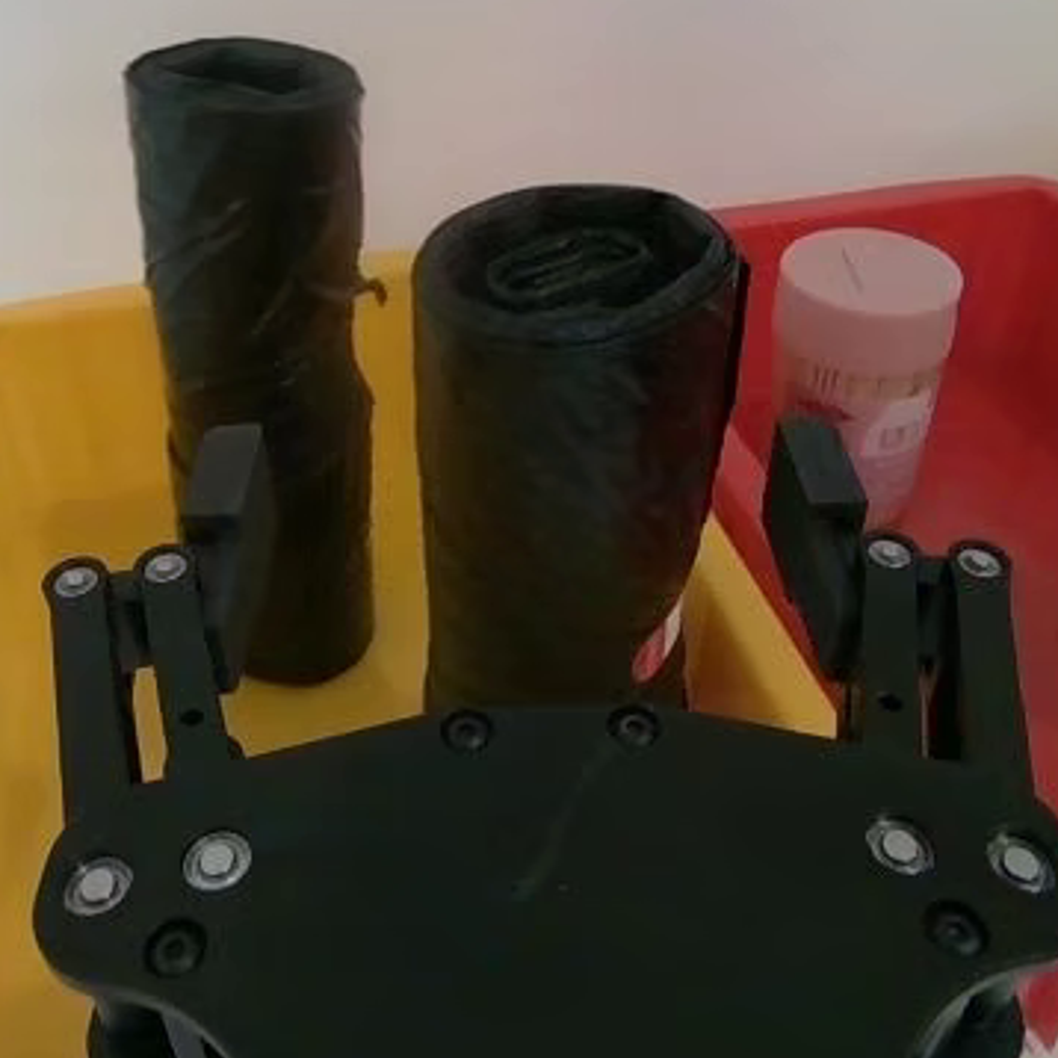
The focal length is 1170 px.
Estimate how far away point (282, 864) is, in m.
0.10
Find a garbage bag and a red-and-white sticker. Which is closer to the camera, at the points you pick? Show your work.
Garbage bag: pixel (246, 128), depth ≈ 23.6 cm
Red-and-white sticker: pixel (654, 651), depth ≈ 20.1 cm
Comparison: 20.1 < 23.6
Closer to the camera: red-and-white sticker
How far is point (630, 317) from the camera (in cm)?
15.7
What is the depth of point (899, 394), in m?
0.35
